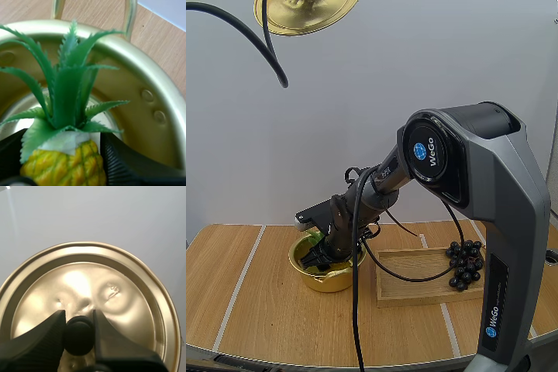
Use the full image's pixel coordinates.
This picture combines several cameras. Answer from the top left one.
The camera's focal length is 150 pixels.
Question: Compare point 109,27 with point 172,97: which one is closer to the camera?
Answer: point 172,97

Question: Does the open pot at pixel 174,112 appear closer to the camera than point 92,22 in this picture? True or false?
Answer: true

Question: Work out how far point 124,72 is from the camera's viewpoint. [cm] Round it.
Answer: 10 centimeters

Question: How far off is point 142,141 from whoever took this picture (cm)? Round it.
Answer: 11 centimeters

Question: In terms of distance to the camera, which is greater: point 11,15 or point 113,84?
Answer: point 11,15

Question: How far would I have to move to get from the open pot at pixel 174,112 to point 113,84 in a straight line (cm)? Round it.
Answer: 5 centimeters

